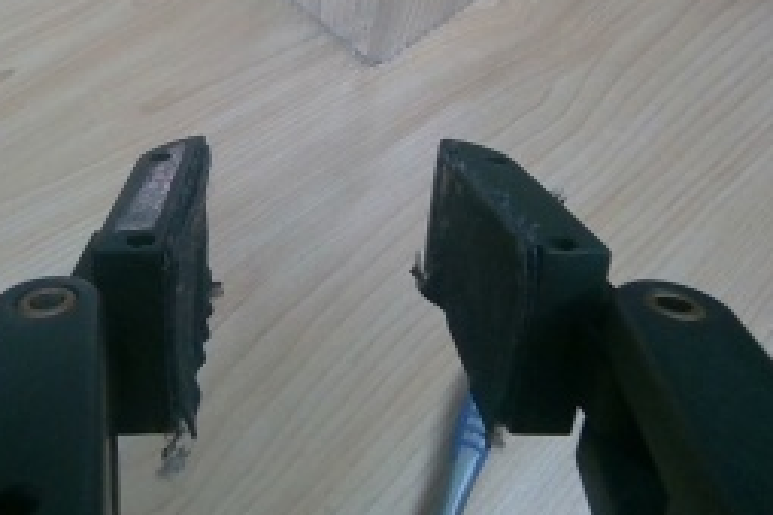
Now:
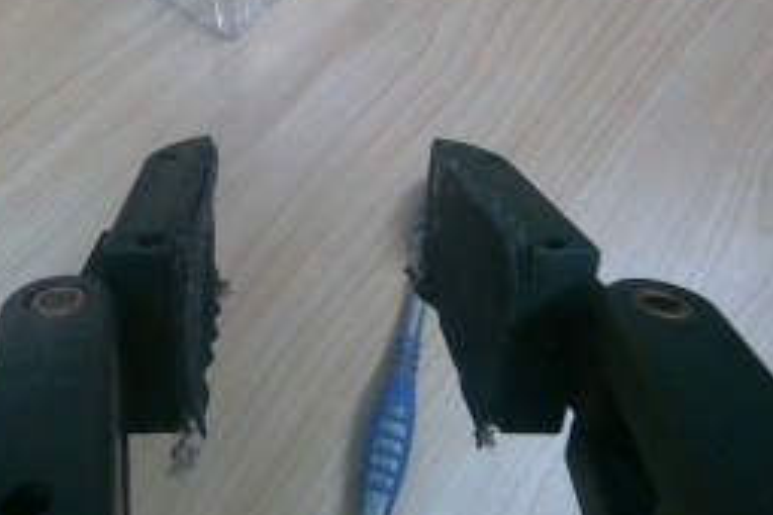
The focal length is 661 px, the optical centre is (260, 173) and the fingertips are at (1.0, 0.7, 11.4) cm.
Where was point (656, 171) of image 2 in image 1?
[744, 234]
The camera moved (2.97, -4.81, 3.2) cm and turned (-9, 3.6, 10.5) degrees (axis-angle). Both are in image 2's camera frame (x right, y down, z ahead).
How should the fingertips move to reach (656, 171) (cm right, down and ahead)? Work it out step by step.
In image 1: (744, 234)
Lens distortion: small
Corrected for the turn = (744, 234) rotated by (9, -3.6, -10.5) degrees = (680, 48)
Shift in y = 48 - 171 = -123 px
Pixels from centre = 48 - 173 = -125 px
Depth = (focal length * move down - pixels from centre * move ahead) / shift = (661 * (-4.81) - (-125) * 3.2) / (-123) = (-3179.41 - (-400)) / (-123) = -2779.41 / (-123) = 22.6 cm
Right of the camera ≈ 13.7 cm
Down from the camera ≈ -0.1 cm
From the fingertips = (right, down, depth) - fingertips = (13.7, -0.1, 22.6) - (1.0, 0.7, 11.4) = (12.7, -0.8, 11.2) cm
Between the fingers? no
